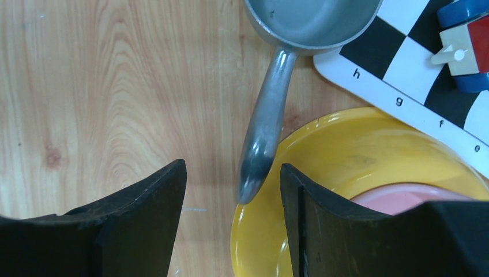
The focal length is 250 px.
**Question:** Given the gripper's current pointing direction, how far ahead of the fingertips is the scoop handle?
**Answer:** Roughly 0.6 cm ahead of the tips.

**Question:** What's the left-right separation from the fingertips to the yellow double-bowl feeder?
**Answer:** For the yellow double-bowl feeder: 7.8 cm to the right.

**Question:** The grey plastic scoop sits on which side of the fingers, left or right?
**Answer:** For the grey plastic scoop, it's right.

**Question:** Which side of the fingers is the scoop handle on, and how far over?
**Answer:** Estimate: 1.7 cm to the right.

